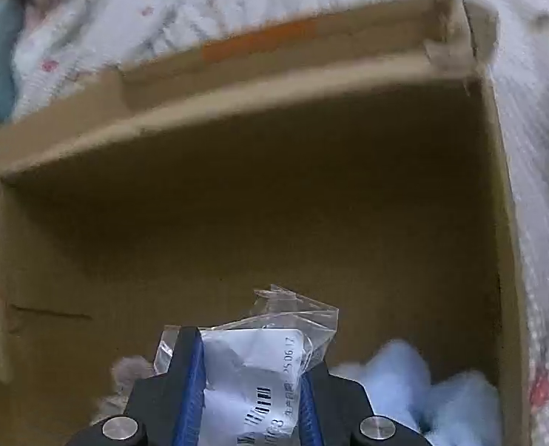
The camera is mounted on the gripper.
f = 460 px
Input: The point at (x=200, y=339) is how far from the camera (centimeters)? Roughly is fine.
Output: 11 cm.
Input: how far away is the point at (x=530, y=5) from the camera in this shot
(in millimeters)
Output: 356 mm.
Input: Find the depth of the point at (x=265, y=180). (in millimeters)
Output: 277 mm.
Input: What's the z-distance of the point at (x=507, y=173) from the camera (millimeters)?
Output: 154 mm.
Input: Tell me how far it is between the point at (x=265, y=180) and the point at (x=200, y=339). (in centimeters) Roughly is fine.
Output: 18 cm.
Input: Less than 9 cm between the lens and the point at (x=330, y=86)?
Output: No.
